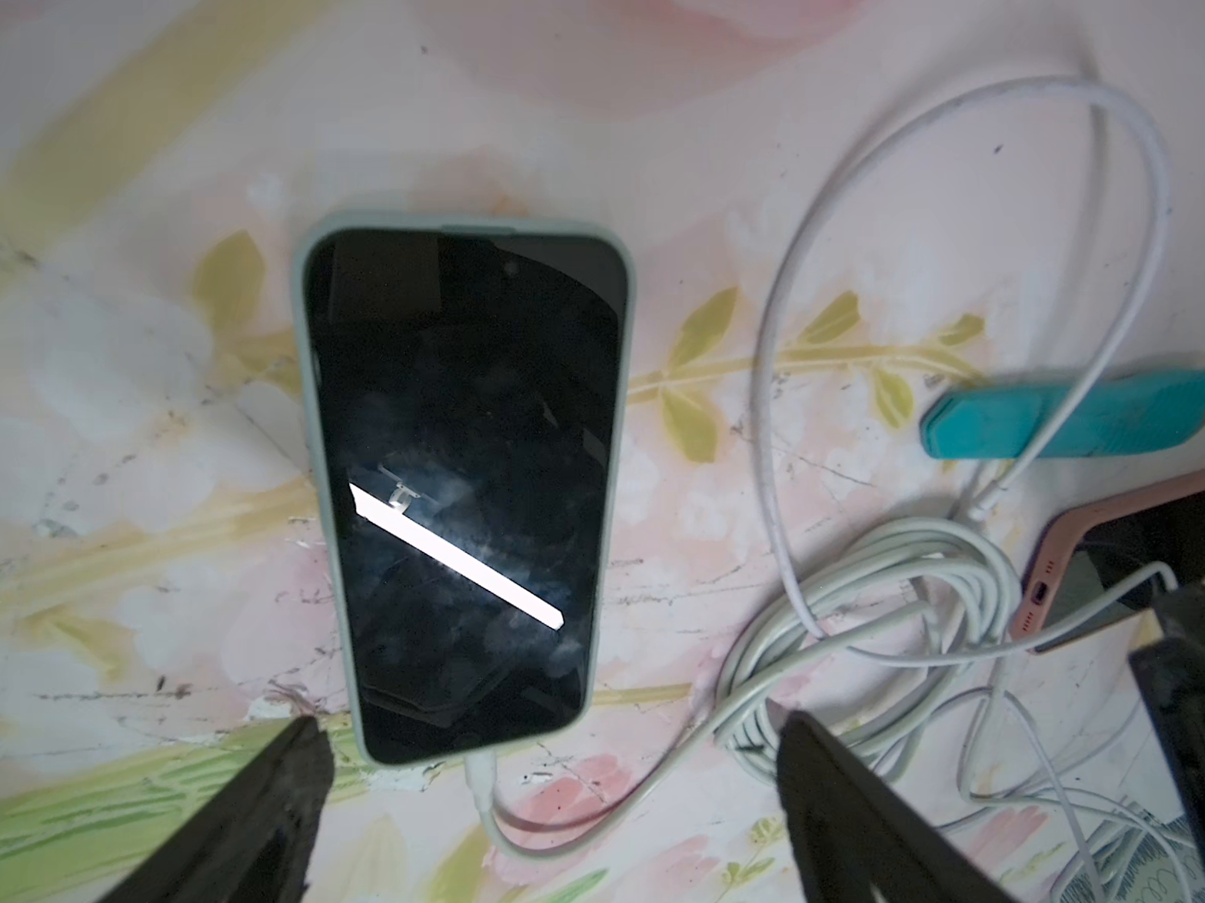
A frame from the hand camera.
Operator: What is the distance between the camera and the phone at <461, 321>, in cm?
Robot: Looks like 11.2 centimeters.
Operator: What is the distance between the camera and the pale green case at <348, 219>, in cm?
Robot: Looks like 10.0 centimeters.
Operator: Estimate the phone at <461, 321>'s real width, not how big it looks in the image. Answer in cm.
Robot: 7.3 centimeters, roughly.
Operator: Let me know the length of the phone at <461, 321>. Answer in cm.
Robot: About 14.5 centimeters, I think.
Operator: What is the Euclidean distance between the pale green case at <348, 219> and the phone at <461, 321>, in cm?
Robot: 2.8 centimeters or so.
